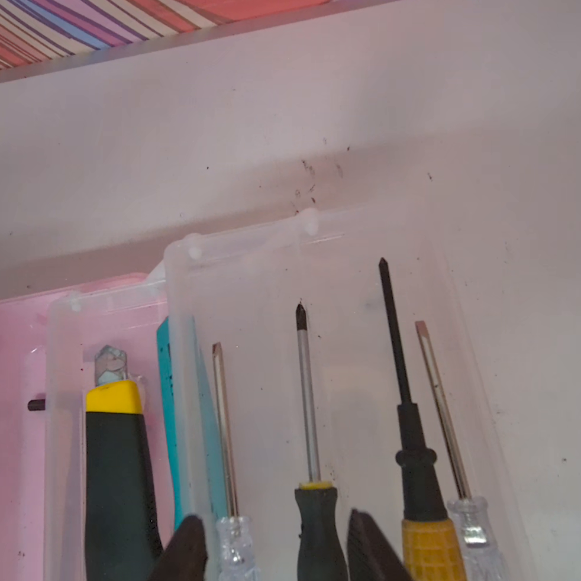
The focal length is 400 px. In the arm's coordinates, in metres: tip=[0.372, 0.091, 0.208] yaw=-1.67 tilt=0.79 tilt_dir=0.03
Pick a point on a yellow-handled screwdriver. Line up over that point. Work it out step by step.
Yellow-handled screwdriver: pixel (432, 554)
Going straight down, the gripper lands at: (303, 477)
Error right in the picture ≈ 0.052 m
Error up in the picture ≈ -0.016 m
Picture right, in the arm's axes = (cos(yaw), sin(yaw)) = (cos(-1.67), sin(-1.67)) = (-0.099, -0.995)
Picture up, in the arm's axes = (-sin(yaw), cos(yaw)) = (0.995, -0.099)
Move = error right × picture right + error up × picture up = 0.052 × (-0.099, -0.995) + (-0.016) × (0.995, -0.099) = (-0.021, -0.050) m
New position = tip + move = (0.372, 0.091) + (-0.021, -0.050) = (0.351, 0.041) m
Distance to move = √((-0.021)² + (-0.050)²) = 0.054 m
Lined up before moving (within 0.02 m)? 0.054 ≥ 0.02, so no
